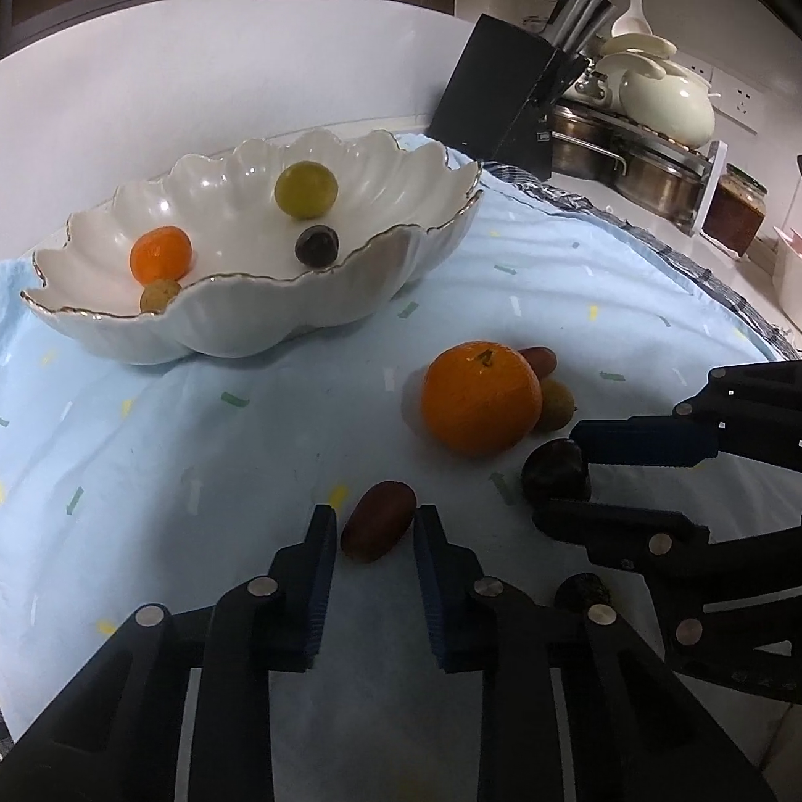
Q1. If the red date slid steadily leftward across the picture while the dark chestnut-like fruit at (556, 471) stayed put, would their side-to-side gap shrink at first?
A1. no

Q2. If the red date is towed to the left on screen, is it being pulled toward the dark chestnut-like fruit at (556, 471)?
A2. no

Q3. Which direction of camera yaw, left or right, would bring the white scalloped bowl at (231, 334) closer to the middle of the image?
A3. left

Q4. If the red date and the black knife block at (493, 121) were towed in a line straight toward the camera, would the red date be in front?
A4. yes

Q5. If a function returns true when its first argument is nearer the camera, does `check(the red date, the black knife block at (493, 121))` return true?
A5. yes

